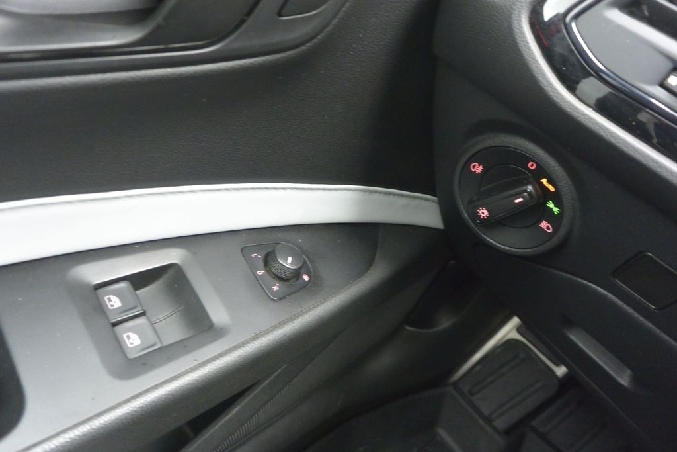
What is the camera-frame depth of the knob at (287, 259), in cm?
36.1
